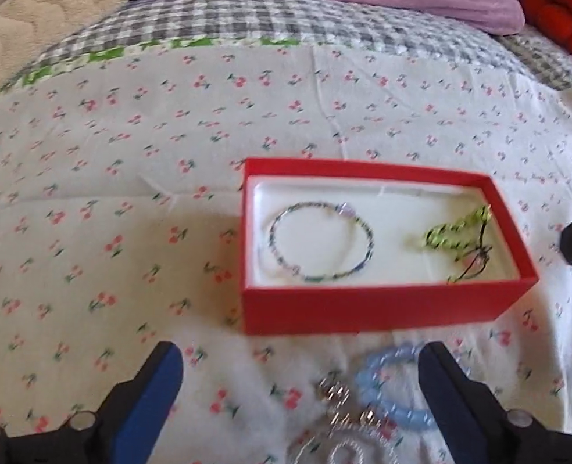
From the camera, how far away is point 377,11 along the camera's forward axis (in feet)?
1.565

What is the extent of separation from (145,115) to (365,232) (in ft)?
0.776

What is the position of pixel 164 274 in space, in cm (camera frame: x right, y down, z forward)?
(-7.5, 2.6, 21.2)

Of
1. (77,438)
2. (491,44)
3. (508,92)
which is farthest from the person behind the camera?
(491,44)

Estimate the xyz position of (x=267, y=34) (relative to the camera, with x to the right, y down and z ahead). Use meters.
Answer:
(-0.022, -0.225, 0.363)

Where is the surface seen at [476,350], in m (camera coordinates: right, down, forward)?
(0.127, 0.078, 0.205)

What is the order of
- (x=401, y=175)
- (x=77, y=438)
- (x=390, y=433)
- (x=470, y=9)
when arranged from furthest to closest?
(x=470, y=9) → (x=401, y=175) → (x=390, y=433) → (x=77, y=438)

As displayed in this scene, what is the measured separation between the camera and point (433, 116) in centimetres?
35.6

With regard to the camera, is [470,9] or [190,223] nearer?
[190,223]

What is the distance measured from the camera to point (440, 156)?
312 mm

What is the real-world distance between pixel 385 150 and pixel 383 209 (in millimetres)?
103

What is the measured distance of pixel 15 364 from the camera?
170 mm

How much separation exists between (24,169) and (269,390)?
28.7cm

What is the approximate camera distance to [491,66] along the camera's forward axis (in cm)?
41.6

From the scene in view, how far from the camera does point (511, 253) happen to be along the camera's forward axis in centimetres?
20.4

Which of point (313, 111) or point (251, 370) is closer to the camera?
point (251, 370)

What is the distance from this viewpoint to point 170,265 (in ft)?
0.709

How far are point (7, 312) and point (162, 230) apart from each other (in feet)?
0.429

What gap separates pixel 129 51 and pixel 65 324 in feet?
0.935

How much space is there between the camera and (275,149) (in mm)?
284

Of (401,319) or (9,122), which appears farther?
(9,122)

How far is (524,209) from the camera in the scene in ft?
0.949

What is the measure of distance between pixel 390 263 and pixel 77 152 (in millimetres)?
261
